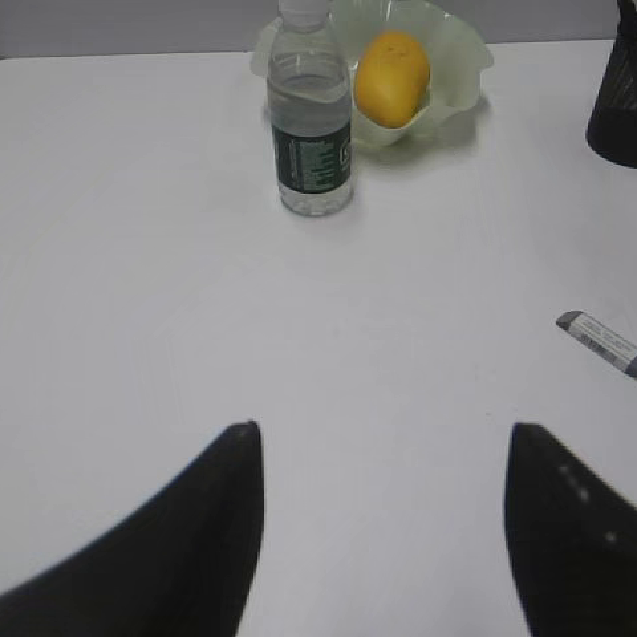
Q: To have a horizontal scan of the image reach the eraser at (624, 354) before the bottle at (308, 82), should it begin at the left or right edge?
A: Right.
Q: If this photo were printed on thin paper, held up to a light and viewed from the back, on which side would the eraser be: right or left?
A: Left.
